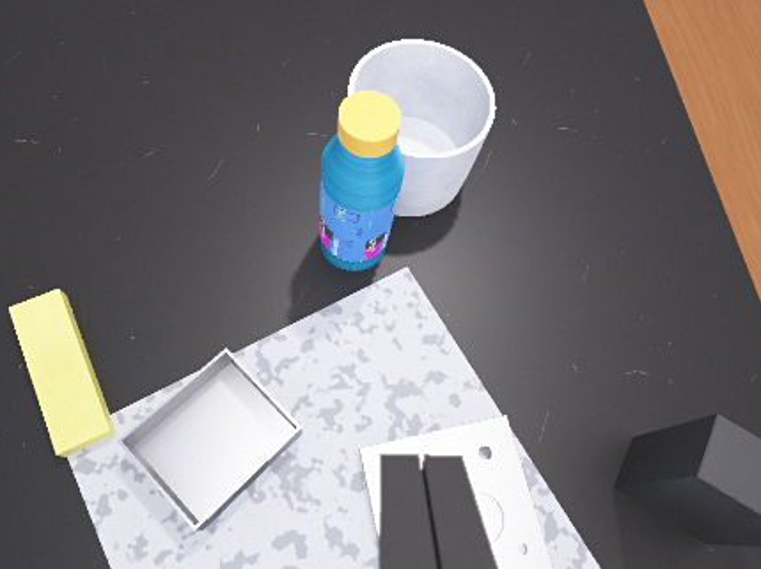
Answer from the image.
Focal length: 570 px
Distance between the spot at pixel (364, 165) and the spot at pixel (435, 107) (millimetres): 158 millimeters
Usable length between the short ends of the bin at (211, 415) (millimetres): 70 millimeters
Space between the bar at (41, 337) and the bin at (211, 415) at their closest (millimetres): 11 millimeters
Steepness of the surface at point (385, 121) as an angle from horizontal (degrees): 0 deg
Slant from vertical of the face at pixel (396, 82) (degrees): 2 deg
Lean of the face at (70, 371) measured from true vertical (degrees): 90 deg
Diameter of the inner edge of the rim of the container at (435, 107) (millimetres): 86 millimeters
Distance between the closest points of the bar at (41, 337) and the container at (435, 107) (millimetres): 197 millimeters
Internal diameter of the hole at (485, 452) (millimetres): 8 millimeters
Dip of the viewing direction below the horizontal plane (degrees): 66 deg
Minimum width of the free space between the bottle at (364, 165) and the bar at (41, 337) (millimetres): 155 millimeters
